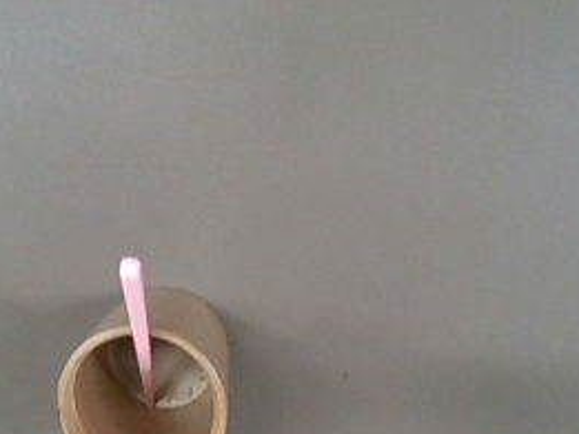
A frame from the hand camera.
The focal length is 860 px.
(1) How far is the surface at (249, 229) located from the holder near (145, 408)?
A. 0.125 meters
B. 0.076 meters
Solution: A
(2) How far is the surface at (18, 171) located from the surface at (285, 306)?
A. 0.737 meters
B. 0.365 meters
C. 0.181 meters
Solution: C
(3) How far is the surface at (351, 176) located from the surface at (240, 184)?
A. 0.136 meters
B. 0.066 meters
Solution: B
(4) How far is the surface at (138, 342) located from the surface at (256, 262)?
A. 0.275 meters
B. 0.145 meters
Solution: B
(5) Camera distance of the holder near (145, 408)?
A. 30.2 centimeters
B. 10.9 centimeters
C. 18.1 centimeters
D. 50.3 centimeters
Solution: D
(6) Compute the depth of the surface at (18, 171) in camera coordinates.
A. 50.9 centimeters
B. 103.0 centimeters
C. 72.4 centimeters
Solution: A
